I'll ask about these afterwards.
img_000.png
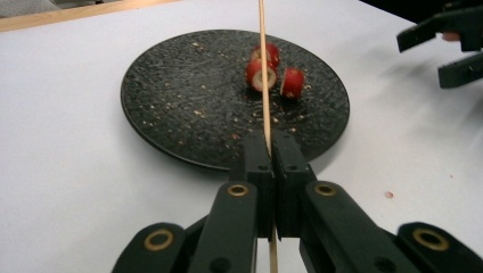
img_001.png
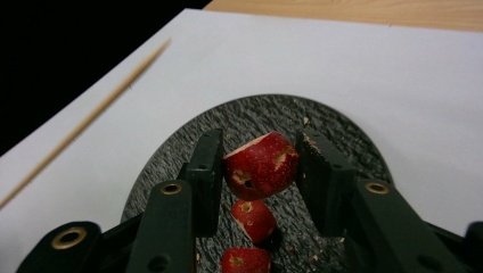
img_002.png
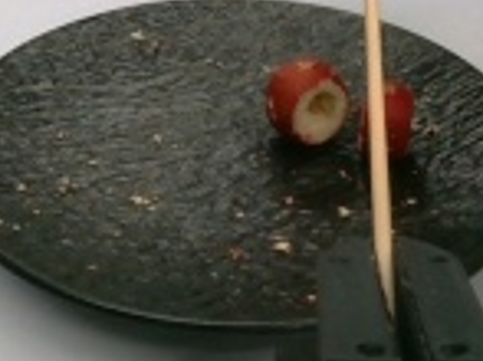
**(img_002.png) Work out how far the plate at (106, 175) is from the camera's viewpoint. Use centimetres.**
25.6

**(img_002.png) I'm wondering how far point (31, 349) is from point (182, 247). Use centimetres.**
5.3

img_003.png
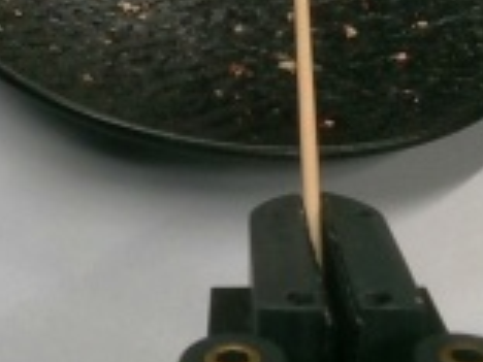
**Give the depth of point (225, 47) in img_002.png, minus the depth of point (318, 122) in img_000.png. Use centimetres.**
11.3

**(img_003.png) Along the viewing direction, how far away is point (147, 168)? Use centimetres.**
18.3

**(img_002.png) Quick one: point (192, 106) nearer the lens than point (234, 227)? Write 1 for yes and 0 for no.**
0

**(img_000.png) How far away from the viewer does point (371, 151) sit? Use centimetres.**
22.1

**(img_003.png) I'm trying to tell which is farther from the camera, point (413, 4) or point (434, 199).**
point (413, 4)

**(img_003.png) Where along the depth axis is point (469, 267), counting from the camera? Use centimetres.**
17.5

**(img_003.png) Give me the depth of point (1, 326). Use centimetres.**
15.0

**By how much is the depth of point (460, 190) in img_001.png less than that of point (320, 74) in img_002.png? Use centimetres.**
10.9

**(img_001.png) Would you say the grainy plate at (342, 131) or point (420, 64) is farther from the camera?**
point (420, 64)

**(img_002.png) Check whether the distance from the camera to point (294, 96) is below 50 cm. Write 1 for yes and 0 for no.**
1

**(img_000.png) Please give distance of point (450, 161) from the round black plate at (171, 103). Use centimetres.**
25.6

